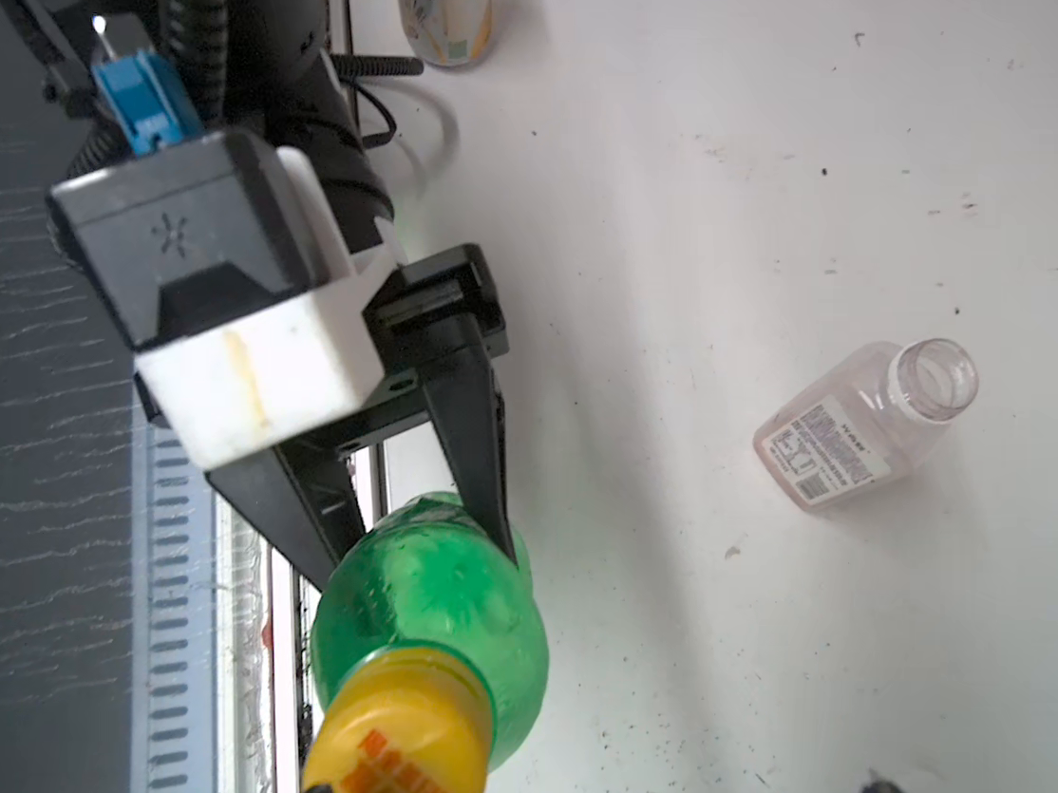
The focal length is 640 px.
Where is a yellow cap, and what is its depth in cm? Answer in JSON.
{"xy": [400, 751], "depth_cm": 10.1}
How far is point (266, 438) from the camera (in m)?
0.108
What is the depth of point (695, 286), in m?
0.473
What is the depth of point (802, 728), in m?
0.408
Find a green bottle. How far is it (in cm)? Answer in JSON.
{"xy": [450, 708], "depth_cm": 10.5}
